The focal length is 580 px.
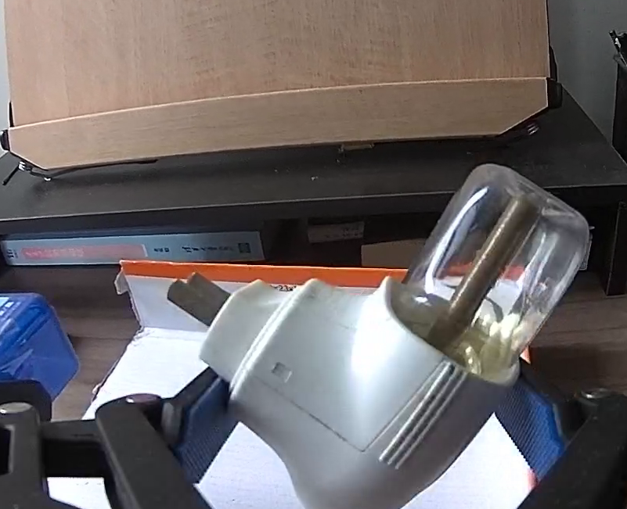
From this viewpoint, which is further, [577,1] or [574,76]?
[574,76]

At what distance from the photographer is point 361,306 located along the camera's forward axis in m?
0.118

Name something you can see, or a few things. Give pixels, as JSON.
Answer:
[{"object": "clear bottle", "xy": [497, 267]}]

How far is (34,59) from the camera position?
1.270ft

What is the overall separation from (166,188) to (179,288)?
0.240 meters

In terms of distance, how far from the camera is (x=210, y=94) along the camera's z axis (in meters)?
0.375

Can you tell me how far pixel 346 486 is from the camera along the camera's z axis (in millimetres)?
111

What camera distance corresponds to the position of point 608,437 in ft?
0.245

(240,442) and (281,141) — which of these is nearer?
(240,442)

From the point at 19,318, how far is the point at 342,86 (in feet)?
0.820

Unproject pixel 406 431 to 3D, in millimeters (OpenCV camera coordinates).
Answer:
(17, 33, 105)

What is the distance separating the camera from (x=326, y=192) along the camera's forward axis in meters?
0.326

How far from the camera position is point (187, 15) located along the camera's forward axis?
0.360m

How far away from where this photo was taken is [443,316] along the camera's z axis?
0.110 metres

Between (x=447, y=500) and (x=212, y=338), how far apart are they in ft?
0.509

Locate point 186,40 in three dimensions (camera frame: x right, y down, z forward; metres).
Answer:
(-0.087, -0.142, 0.365)

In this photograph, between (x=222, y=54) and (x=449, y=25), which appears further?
(x=222, y=54)

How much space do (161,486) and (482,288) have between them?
0.071 metres
